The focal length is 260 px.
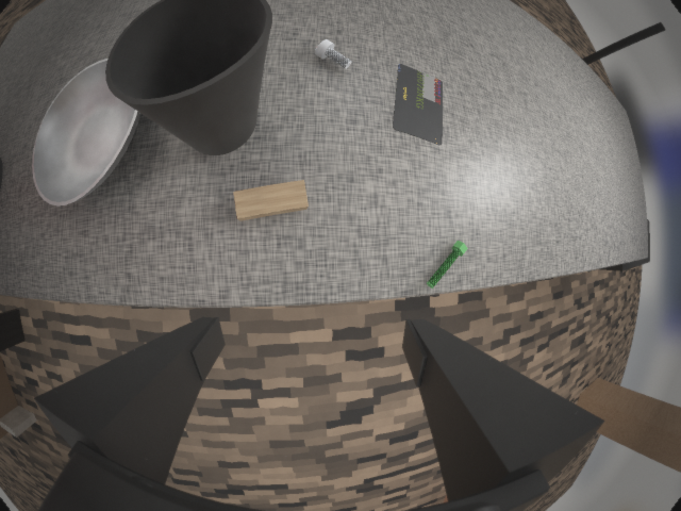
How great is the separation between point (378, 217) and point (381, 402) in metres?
0.942

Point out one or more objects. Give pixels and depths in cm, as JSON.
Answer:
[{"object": "cup", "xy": [192, 62], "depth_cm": 12.9}, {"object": "bolt", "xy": [448, 261], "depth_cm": 21.9}, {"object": "card", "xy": [418, 104], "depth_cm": 21.9}, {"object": "bowl", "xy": [85, 137], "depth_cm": 14.4}, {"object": "block", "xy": [270, 200], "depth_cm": 17.7}]

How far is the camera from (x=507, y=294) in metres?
1.039

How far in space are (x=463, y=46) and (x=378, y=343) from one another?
88.8 cm

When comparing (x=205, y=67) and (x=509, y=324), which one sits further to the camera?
(x=509, y=324)

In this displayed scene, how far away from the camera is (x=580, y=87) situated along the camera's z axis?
1.047ft

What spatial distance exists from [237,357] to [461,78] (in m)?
0.925

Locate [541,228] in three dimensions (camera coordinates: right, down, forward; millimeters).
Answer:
(258, -35, 263)

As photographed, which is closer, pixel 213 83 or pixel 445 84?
pixel 213 83

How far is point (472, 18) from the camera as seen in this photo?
24.2 centimetres

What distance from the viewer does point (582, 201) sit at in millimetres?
296

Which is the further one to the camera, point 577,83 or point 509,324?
point 509,324

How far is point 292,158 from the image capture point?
0.195m

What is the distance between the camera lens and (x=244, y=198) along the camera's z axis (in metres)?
0.173

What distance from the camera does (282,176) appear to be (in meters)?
0.194

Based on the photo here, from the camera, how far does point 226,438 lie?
777 millimetres

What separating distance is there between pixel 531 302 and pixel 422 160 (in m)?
1.313

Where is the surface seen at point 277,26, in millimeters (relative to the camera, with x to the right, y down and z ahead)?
(-64, -233, 185)
